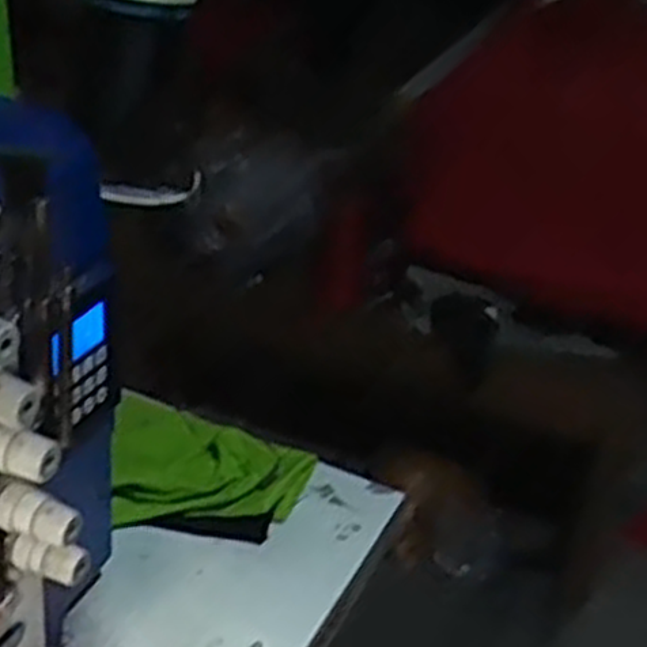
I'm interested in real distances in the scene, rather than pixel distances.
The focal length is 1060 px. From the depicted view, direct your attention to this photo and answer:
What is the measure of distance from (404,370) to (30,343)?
121.8 centimetres

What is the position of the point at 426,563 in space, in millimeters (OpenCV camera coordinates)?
(168, 395, 1739)

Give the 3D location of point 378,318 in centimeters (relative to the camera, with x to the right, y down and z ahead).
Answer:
(8.3, -0.6, 162.6)

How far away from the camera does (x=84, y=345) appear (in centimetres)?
56.2

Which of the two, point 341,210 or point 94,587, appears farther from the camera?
point 341,210

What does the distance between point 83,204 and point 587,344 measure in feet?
3.701

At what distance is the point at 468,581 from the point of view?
173.6 cm

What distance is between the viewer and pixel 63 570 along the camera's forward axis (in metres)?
0.485

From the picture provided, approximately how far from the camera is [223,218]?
65.32 inches

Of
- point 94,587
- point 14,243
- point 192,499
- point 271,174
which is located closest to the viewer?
point 14,243

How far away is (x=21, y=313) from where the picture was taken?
0.459 m

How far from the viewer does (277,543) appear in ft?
2.454

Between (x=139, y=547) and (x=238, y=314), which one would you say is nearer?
(x=139, y=547)

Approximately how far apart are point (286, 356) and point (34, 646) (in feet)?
3.879

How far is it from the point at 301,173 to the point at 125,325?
0.414m

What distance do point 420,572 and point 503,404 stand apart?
0.348m

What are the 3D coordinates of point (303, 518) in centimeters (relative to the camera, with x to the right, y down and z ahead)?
(-1.5, 14.4, 77.5)

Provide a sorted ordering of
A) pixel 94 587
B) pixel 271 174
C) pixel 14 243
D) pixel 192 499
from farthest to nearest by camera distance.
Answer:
pixel 271 174
pixel 192 499
pixel 94 587
pixel 14 243

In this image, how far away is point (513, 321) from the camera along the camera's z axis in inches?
60.31

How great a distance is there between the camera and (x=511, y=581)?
1.724 m

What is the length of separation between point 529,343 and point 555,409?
0.111 metres

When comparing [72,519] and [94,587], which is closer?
[72,519]

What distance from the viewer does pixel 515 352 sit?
4.975ft
